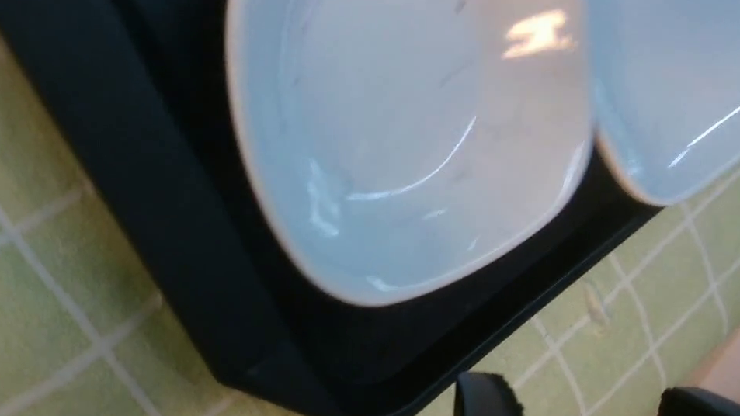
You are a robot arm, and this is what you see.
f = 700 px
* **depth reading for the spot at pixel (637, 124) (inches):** 10.7
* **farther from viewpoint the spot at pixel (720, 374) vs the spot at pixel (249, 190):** spot at pixel (720, 374)
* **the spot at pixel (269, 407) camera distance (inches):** 8.9
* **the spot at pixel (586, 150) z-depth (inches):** 9.7
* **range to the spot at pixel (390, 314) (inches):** 9.5
